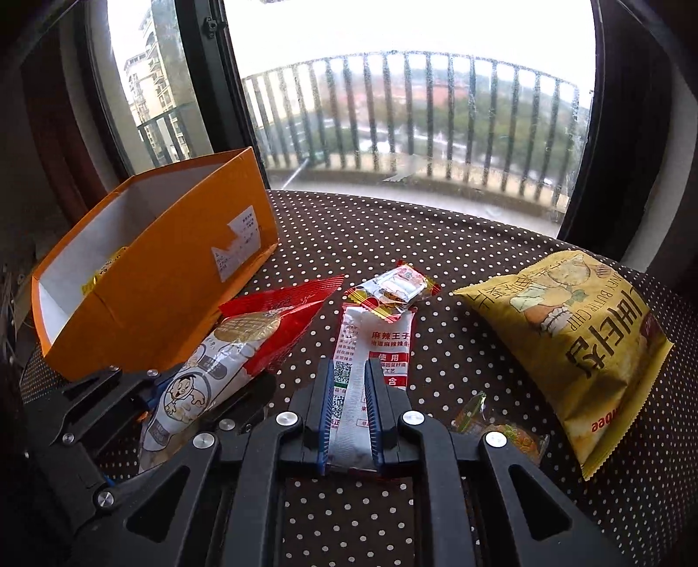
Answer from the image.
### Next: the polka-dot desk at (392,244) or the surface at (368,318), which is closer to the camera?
The surface at (368,318) is in front.

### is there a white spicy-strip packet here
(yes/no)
Yes

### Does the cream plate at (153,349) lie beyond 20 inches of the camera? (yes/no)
I'd need a view that shows the cream plate, and this one doesn't.

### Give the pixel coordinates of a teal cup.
I can't find the teal cup in this picture.

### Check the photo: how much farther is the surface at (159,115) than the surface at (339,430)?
by 55.7 inches

